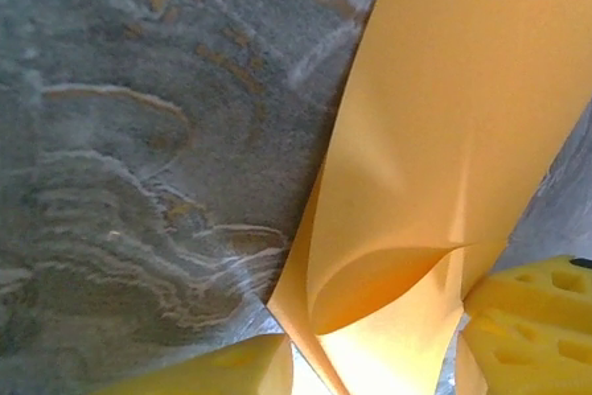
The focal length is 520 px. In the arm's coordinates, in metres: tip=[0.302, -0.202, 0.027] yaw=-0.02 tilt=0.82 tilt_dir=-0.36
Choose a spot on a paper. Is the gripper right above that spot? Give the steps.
Paper: pixel (490, 87)
Where the gripper would land: (321, 314)
Error right in the picture ~ 0.047 m
Error up in the picture ~ 0.031 m
Picture right, in the arm's axes = (cos(yaw), sin(yaw)) = (cos(-0.02), sin(-0.02)) = (1.000, -0.020)
Picture up, in the arm's axes = (-sin(yaw), cos(yaw)) = (0.020, 1.000)
Move = error right * picture right + error up * picture up = 0.047 * (1.000, -0.020) + 0.031 * (0.020, 1.000) = (0.048, 0.030) m
New position = tip + move = (0.302, -0.202) + (0.048, 0.030) = (0.350, -0.172) m
Length of the move = sqrt(0.048**2 + 0.030**2) = 0.057 m
Lined up (within 0.02 m)? 0.057 >= 0.02, so no
